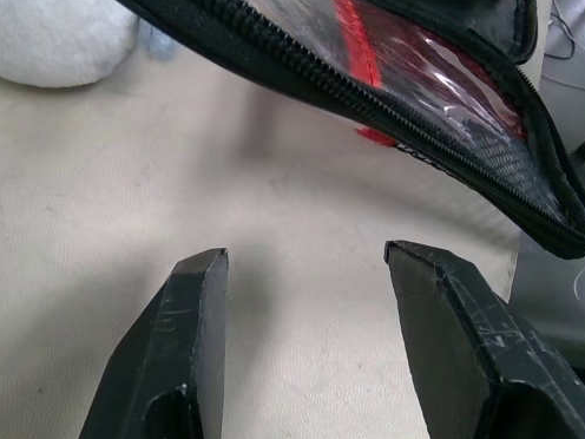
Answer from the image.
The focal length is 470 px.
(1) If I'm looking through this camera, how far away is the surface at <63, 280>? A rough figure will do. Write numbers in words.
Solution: one hundred twenty-four millimetres
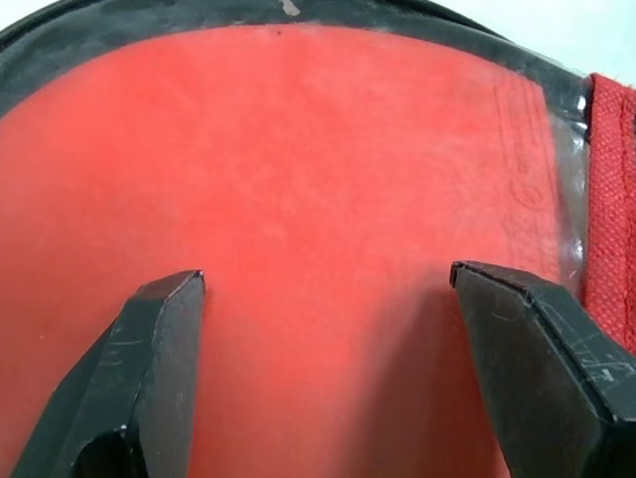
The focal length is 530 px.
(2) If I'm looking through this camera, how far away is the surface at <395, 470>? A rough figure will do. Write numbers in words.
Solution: ninety-six millimetres
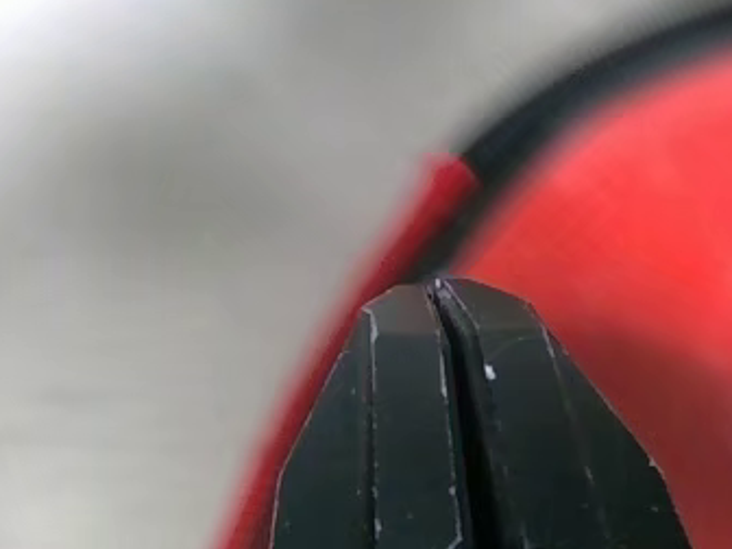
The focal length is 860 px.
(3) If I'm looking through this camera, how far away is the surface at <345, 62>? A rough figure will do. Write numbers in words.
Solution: one hundred seventy-five millimetres
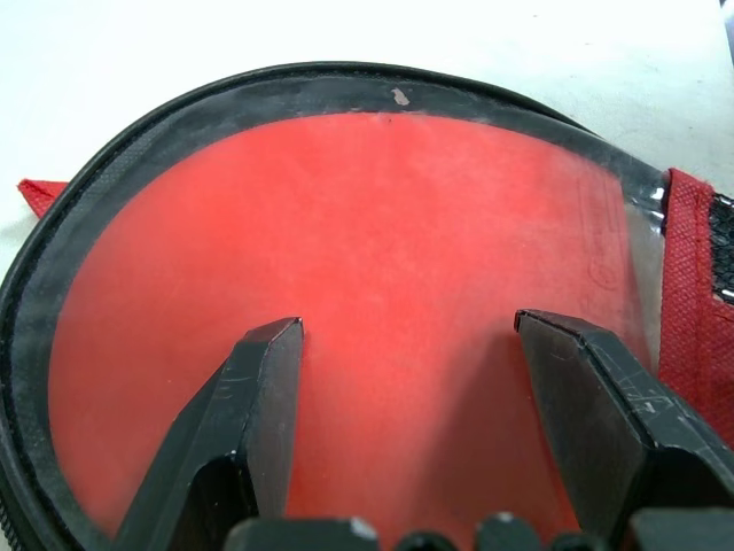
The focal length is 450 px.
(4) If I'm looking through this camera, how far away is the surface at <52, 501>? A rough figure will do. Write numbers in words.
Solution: eighty-two millimetres
